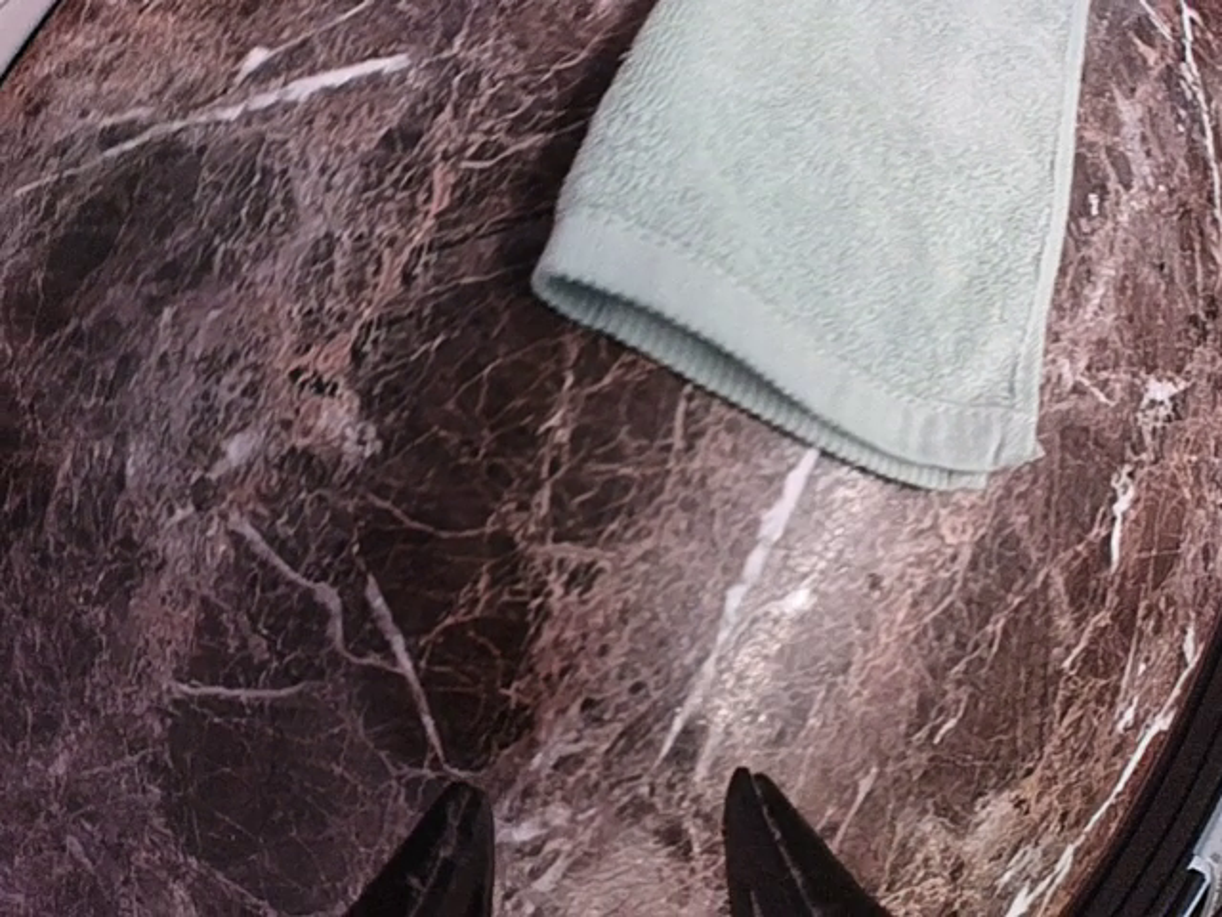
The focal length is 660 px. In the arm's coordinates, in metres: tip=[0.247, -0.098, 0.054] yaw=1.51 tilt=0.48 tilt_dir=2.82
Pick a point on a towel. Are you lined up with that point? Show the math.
Towel: pixel (812, 209)
Going straight down, the gripper lands at: (582, 718)
Offset right in the image: about 0.054 m
Offset up in the image: about 0.114 m
Image right, in the arm's axes = (cos(yaw), sin(yaw)) = (cos(1.51), sin(1.51)) = (0.061, 0.998)
Image up, in the arm's axes = (-sin(yaw), cos(yaw)) = (-0.998, 0.061)
Move = offset right * image right + offset up * image up = 0.054 * (0.061, 0.998) + 0.114 * (-0.998, 0.061) = (-0.110, 0.061) m
New position = tip + move = (0.247, -0.098) + (-0.110, 0.061) = (0.137, -0.037) m
Length of the move = sqrt((-0.110)^2 + 0.061^2) = 0.126 m
Lined up (within 0.02 m)? 0.126 >= 0.02, so no
